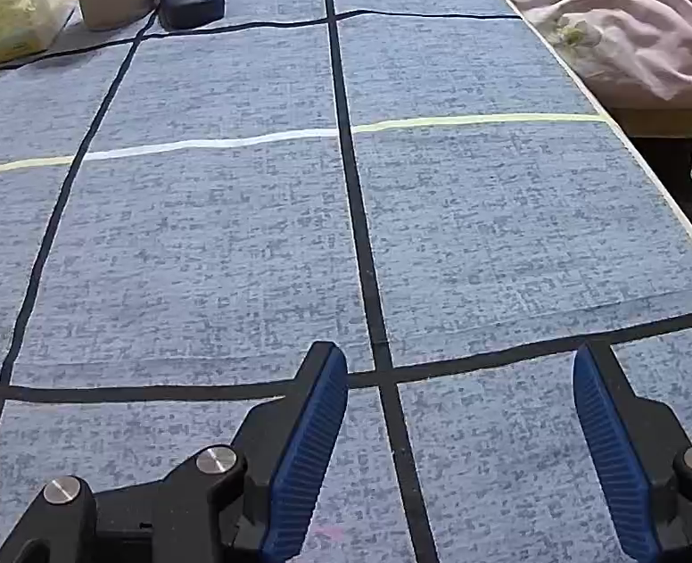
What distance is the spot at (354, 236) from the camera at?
Around 9.6 inches.
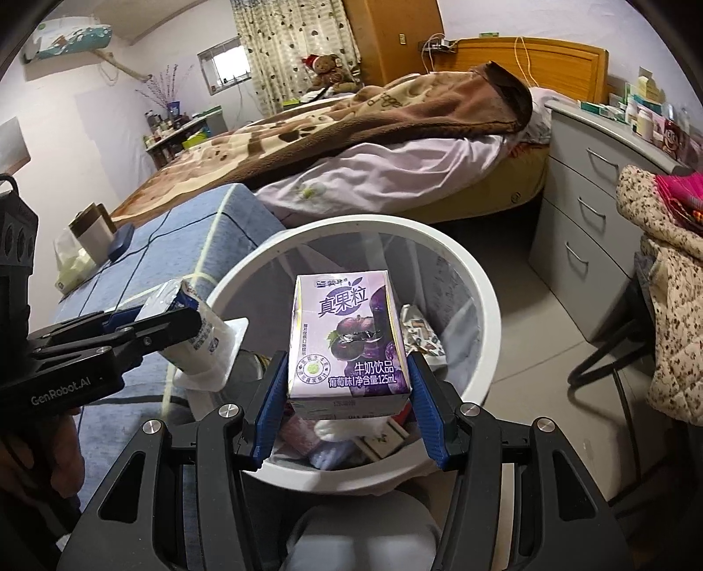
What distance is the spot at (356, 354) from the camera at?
Around 4.3 inches.
